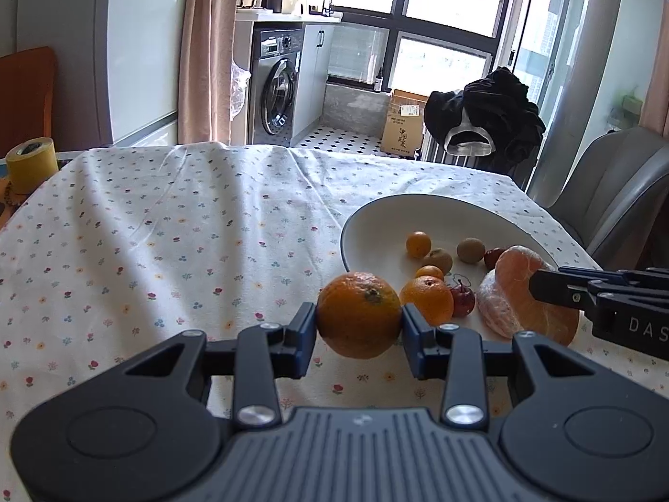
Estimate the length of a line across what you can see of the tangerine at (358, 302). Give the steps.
Real size ≈ 3.5 cm
Edge pixels: (358, 272), (358, 358)
Apparent size = 358 - 272 = 86 px
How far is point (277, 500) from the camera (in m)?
0.039
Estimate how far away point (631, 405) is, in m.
0.050
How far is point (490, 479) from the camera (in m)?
0.042
